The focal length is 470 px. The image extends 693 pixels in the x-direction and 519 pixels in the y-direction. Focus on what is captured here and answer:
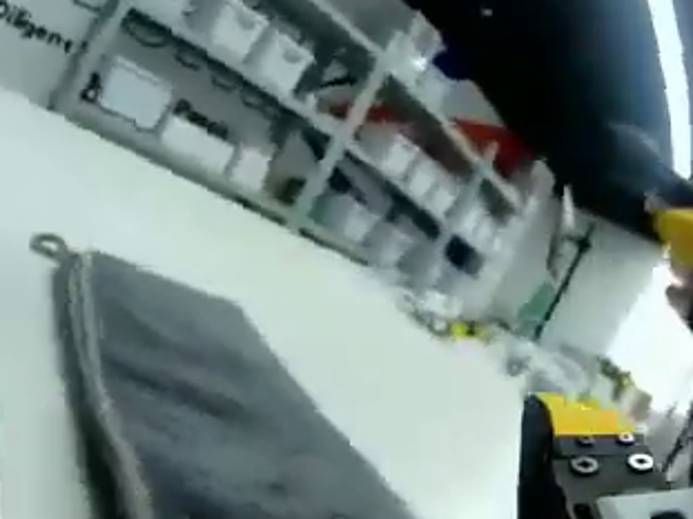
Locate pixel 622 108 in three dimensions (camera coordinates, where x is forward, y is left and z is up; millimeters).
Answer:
(3380, -2409, 1145)

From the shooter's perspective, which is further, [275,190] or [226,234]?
[275,190]

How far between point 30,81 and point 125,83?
60.6 centimetres

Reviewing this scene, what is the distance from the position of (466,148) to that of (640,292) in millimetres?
3149

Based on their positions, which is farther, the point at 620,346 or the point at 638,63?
the point at 620,346

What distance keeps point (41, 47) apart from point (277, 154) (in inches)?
67.25

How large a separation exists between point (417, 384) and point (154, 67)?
2.576 metres

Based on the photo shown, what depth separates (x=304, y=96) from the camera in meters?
2.854

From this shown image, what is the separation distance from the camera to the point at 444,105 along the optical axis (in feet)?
13.678

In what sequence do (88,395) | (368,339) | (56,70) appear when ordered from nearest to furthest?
(88,395) < (368,339) < (56,70)

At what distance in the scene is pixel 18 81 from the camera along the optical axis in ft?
6.530

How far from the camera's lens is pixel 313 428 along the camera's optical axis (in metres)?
0.296

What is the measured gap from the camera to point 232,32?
6.858 feet

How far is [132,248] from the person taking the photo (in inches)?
18.15

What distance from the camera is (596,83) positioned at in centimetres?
328.7

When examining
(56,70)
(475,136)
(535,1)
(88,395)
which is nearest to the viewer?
(88,395)

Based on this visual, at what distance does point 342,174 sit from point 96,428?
358.1cm

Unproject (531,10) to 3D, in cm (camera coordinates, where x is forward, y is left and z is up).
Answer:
(285.9, -140.4, 167.9)

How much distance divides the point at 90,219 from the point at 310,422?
32.9 centimetres

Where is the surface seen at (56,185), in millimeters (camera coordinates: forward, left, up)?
(474, 336, 80)

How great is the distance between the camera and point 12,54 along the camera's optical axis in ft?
6.238

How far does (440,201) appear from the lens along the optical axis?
12.362 feet

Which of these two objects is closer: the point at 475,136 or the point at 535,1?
the point at 535,1
